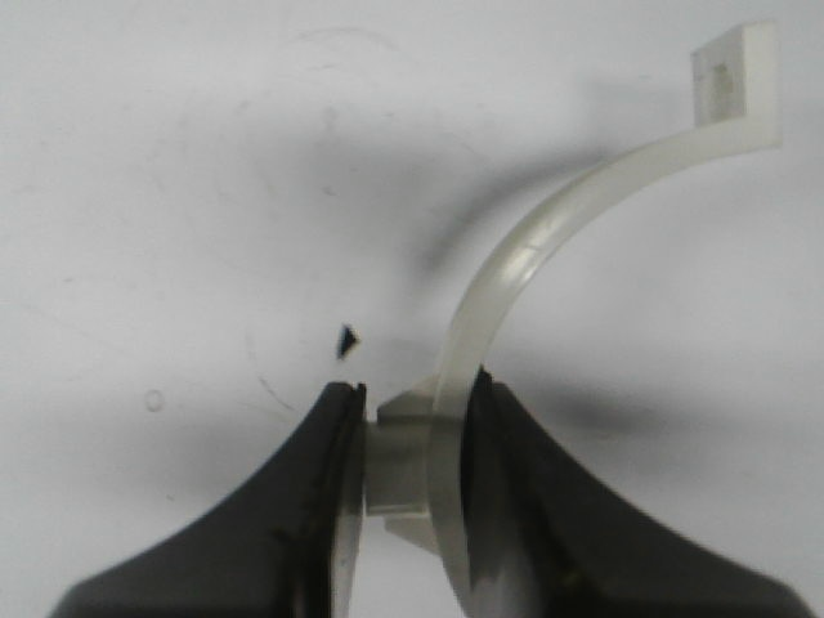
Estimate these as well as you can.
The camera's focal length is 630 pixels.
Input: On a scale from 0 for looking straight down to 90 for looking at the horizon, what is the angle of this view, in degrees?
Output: 9
